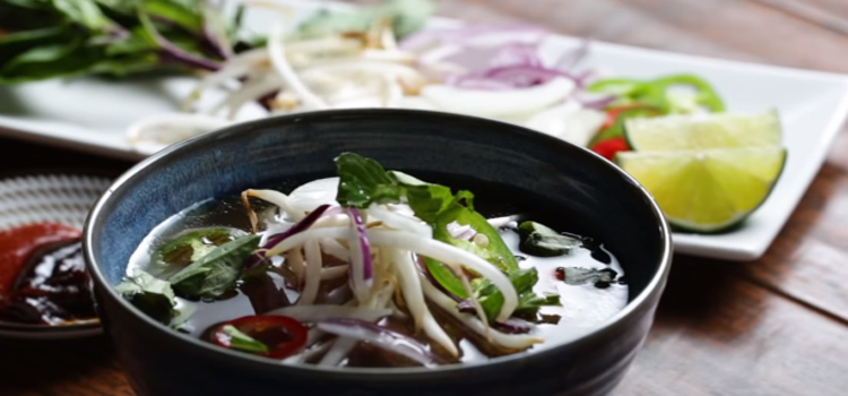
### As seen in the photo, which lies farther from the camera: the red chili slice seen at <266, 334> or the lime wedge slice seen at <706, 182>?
The lime wedge slice.

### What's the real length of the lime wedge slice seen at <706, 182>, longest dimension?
5.4 centimetres.

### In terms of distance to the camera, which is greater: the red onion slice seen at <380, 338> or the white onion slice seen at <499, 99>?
The white onion slice.

